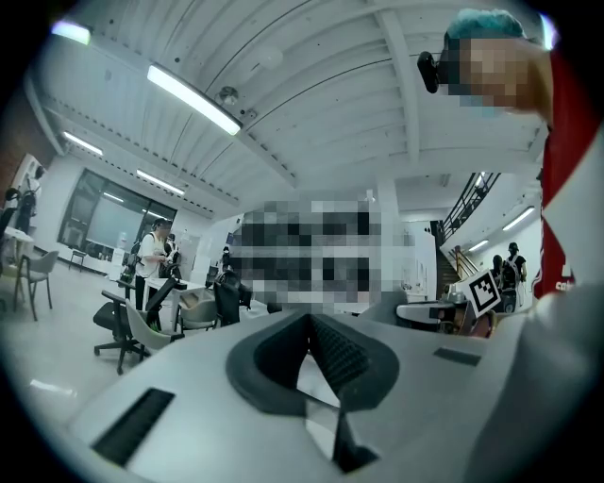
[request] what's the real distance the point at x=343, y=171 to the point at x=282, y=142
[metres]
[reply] 1.051 m.
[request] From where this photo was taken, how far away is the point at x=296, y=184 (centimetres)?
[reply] 260.8 cm.
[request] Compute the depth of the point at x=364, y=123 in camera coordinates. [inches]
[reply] 52.0 in.
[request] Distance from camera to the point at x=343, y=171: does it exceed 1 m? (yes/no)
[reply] Yes.
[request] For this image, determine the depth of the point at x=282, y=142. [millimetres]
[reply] 1780 mm.
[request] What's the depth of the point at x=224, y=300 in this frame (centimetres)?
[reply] 123.7 cm.
